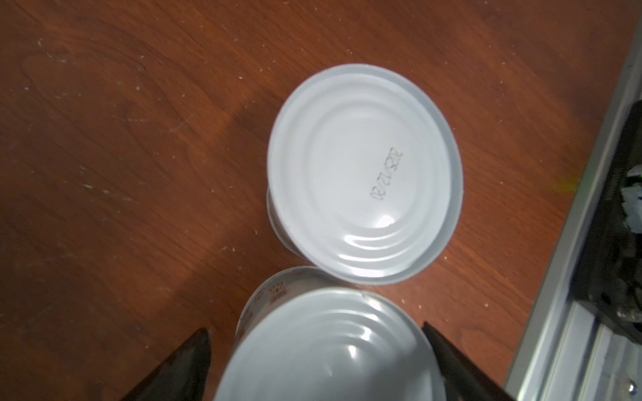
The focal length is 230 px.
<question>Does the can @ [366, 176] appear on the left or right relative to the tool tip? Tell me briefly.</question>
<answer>Right, judging by the image.</answer>
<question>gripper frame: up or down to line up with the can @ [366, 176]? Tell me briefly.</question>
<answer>Shift up.</answer>
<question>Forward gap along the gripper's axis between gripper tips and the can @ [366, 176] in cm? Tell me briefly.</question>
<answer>1.6 centimetres more.</answer>
